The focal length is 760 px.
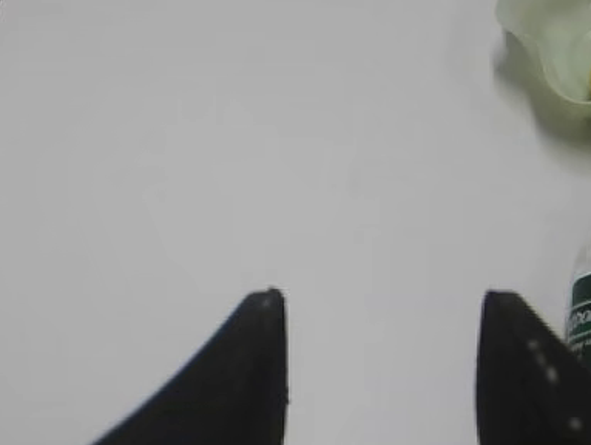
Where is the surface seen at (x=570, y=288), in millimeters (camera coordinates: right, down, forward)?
(147, 35, 401)

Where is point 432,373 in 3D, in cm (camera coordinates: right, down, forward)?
(6.7, 7.3, 37.5)

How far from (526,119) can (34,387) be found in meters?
0.320

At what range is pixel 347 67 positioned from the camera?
0.513 m

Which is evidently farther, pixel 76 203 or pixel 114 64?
pixel 114 64

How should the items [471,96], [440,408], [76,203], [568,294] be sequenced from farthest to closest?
1. [471,96]
2. [76,203]
3. [568,294]
4. [440,408]

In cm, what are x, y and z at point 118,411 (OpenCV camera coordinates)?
(-8.1, 8.6, 37.3)

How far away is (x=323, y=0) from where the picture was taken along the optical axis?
56.0 centimetres

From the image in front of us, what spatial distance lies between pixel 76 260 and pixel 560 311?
10.15 inches

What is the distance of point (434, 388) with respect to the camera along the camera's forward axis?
371mm

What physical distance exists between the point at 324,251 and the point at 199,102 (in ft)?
0.470

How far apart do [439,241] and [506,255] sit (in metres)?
0.038

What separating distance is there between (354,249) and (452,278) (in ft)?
0.184

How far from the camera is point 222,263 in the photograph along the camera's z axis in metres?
0.418

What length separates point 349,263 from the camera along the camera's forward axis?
415mm

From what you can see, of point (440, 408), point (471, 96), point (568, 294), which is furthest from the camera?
point (471, 96)

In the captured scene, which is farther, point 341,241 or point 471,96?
point 471,96

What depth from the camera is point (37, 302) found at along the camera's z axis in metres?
0.410

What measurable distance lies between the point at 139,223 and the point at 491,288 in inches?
7.77

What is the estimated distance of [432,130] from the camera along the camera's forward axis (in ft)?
1.557

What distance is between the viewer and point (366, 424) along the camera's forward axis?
1.188 ft

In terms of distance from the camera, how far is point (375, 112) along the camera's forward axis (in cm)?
48.5

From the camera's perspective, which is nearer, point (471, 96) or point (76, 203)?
point (76, 203)
